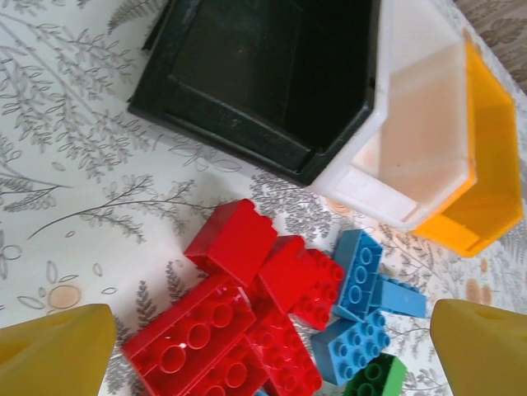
Input: The gripper must shift which way to line up with the green lego, left or right?
[A] left [B] right
Output: [B]
Input: Should the arm shift up or down, in the image from its camera, to be aimed at the green lego?
[A] up [B] down
Output: [B]
Input: Does the orange-yellow bin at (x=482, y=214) appear on the right-hand side relative to the gripper?
[A] Yes [B] No
Output: [A]
Input: gripper pushed 5 cm where it points... still short of the green lego?
[A] No [B] Yes
Output: [B]
Input: How far away along the pointing direction is the orange-yellow bin from the gripper fingertips?
[A] 6.5 cm [B] 12.2 cm [C] 43.0 cm [D] 22.9 cm
Output: [D]
Input: Looking at this frame, how far are the fingertips from the black container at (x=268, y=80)?
[A] 40.9 cm [B] 9.4 cm [C] 19.6 cm [D] 4.5 cm
Output: [C]
